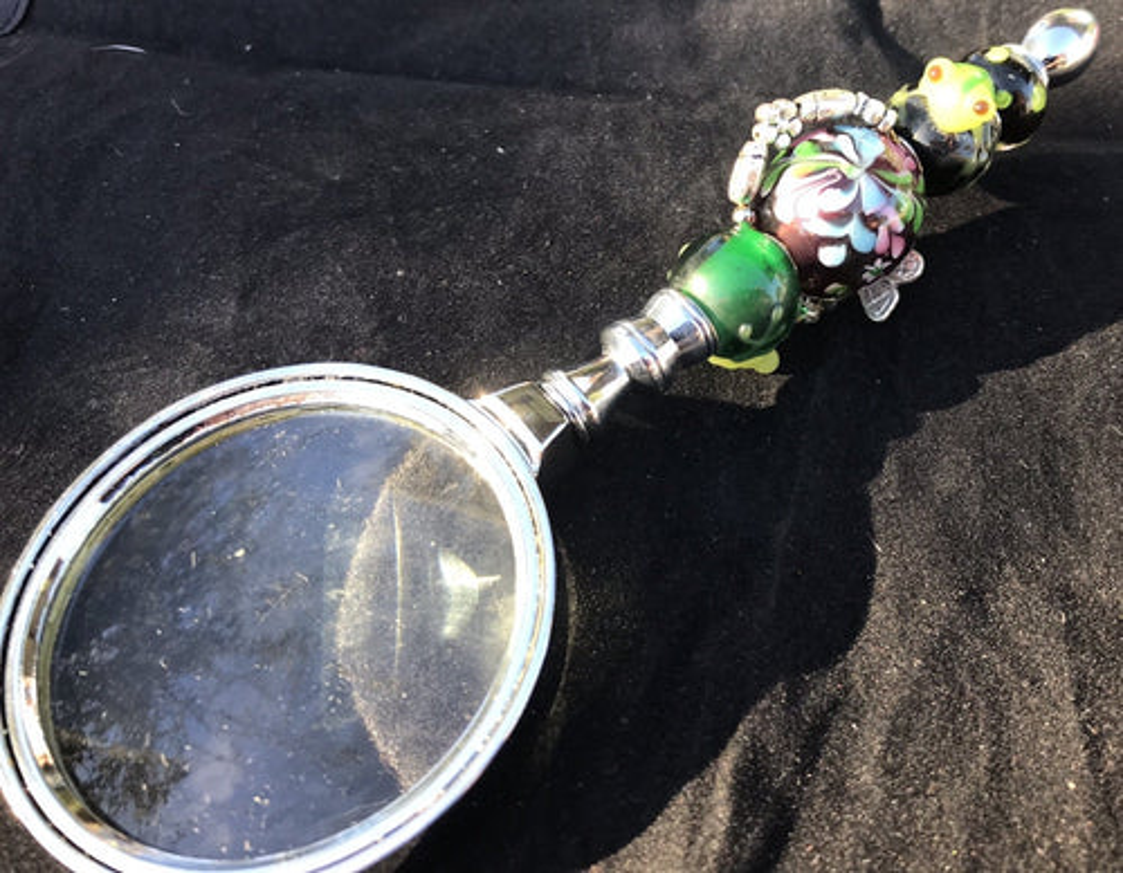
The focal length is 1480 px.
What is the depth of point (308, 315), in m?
0.204
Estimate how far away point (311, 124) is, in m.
0.224
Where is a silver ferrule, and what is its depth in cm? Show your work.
Location: (603, 378)
Endpoints: (513, 436), (704, 313)
Size in pixels = sqrt((704 - 513)^2 + (436 - 313)^2) = 227 px
Actual size ≈ 2.8 cm
Distance from the camera = focal length * actual size / size in pixels = 1480 * 2.8 / 227 = 18.3 cm
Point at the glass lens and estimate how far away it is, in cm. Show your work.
Location: (281, 633)
Endpoints: (84, 795), (475, 467)
Size in pixels = sqrt((475 - 84)^2 + (795 - 467)^2) = 510 px
Actual size ≈ 5.9 cm
Distance from the camera = focal length * actual size / size in pixels = 1480 * 5.9 / 510 = 17.1 cm
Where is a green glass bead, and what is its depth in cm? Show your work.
Location: (742, 290)
Endpoints: (710, 236), (773, 348)
Size in pixels = sqrt((773 - 710)^2 + (348 - 236)^2) = 129 px
Actual size ≈ 1.6 cm
Distance from the camera = focal length * actual size / size in pixels = 1480 * 1.6 / 129 = 18.4 cm
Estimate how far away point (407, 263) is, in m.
0.208
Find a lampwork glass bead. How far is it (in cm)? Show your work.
Location: (843, 207)
Endpoints: (805, 292), (874, 131)
Size in pixels = sqrt((874 - 805)^2 + (292 - 131)^2) = 175 px
Actual size ≈ 2.2 cm
Distance from the camera = focal length * actual size / size in pixels = 1480 * 2.2 / 175 = 18.6 cm
